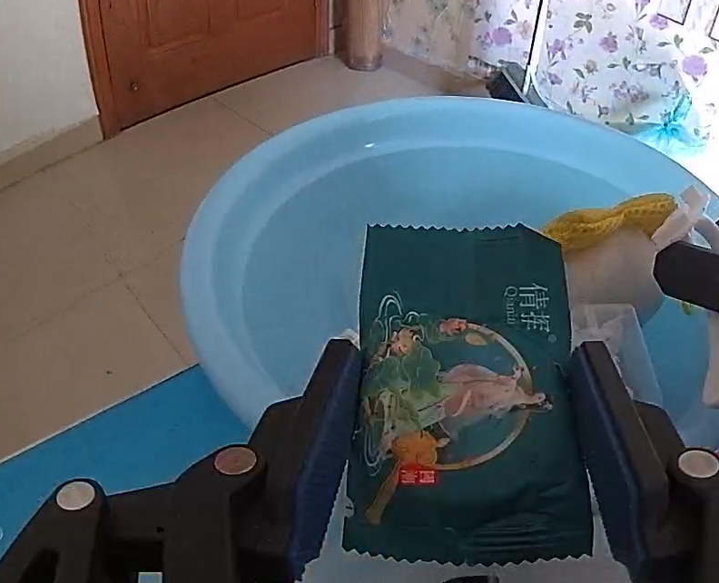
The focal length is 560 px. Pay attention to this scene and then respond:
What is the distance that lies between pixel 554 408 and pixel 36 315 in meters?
1.217

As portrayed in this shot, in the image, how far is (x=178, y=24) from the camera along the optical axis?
59.27 inches

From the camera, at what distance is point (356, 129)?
31.2 centimetres

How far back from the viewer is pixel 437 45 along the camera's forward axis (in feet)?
5.642

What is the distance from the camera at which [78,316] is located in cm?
107.8

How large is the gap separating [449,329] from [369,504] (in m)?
0.044

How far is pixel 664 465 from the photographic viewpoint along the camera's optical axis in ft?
0.247

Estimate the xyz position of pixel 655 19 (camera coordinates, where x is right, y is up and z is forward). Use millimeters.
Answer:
(733, 679, 1136)

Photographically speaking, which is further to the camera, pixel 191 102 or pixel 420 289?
pixel 191 102

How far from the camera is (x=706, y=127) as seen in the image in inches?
46.85

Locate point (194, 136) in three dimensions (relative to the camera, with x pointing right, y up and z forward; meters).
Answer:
(-0.499, 0.439, 1.560)

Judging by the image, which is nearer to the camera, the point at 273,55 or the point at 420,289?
the point at 420,289

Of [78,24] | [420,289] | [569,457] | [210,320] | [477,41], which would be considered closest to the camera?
[569,457]

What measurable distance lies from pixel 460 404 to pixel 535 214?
238 mm

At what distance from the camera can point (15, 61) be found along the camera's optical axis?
1217 millimetres

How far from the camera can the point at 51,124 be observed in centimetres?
140.7

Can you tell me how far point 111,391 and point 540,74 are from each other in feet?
4.609

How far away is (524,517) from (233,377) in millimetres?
111

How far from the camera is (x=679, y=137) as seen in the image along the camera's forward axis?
120.5 cm

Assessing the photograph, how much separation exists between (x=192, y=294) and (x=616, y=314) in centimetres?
16.9

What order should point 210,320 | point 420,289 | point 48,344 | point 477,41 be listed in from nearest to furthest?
point 420,289 < point 210,320 < point 48,344 < point 477,41

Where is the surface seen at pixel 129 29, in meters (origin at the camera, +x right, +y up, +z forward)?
(-0.705, 0.722, 1.404)
